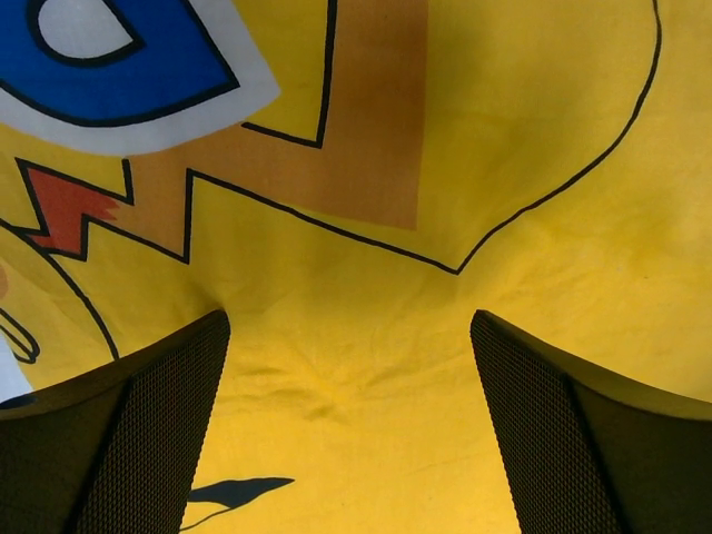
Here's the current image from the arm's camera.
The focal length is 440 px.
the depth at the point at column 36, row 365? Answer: 14 cm
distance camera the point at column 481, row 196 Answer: 13 cm
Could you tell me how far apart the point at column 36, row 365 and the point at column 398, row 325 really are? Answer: 12 cm
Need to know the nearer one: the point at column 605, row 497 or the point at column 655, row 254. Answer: the point at column 605, row 497
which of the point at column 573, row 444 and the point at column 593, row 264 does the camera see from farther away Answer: the point at column 593, row 264
